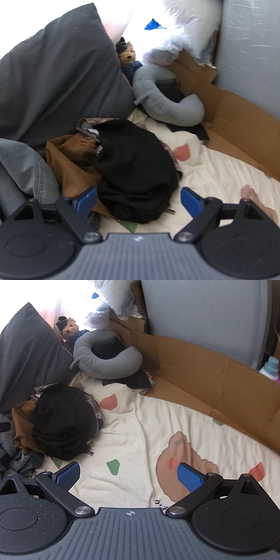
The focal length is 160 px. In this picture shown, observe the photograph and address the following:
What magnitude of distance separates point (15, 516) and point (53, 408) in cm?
50.0

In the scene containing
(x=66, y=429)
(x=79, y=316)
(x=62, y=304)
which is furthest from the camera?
(x=79, y=316)

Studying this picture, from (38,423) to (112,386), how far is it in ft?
0.991

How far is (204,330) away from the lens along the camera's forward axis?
0.433 meters

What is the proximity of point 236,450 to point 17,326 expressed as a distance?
3.030ft

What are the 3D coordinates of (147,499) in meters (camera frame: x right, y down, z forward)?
(0.022, 0.211, 0.393)

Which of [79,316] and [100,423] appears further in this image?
[79,316]

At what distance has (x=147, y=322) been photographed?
0.586 meters

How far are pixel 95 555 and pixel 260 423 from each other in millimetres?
555

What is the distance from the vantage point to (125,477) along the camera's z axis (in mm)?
444

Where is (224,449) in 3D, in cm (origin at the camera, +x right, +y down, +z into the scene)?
(26.4, 8.9, 44.5)

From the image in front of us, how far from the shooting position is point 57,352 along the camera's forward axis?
57.6cm

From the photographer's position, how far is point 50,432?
17.56 inches

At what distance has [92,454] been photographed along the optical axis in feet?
1.669

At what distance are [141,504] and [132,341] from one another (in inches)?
24.72

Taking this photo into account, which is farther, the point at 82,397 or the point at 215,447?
the point at 82,397

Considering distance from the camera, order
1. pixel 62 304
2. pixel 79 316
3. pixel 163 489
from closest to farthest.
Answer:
pixel 163 489, pixel 62 304, pixel 79 316

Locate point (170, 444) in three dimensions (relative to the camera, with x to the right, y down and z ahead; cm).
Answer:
(9.3, 7.4, 48.8)

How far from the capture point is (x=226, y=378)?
453 millimetres

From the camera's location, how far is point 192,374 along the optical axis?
22.21 inches

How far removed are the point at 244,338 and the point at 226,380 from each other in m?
0.152

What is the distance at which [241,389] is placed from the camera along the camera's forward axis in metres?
0.423

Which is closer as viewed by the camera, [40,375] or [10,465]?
[10,465]
